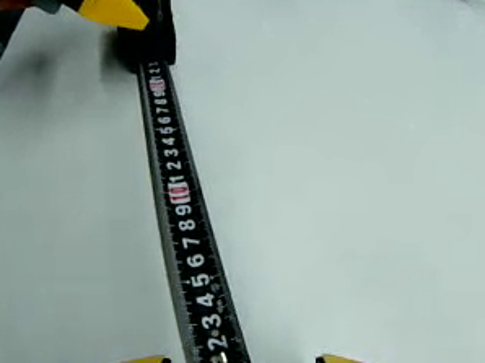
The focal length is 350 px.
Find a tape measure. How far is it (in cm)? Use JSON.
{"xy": [207, 318], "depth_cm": 14.3}
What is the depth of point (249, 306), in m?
0.16
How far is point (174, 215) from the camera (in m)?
0.17
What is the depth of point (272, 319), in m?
0.16
